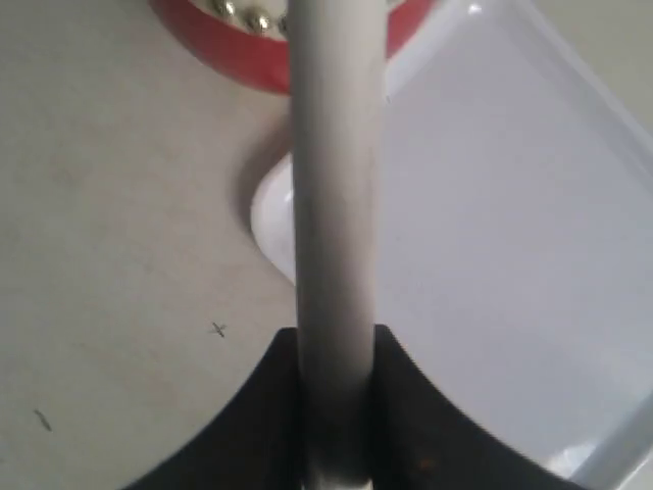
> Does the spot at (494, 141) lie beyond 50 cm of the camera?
no
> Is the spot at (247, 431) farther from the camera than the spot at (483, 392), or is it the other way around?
spot at (483, 392)
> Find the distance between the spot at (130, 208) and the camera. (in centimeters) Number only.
26.8
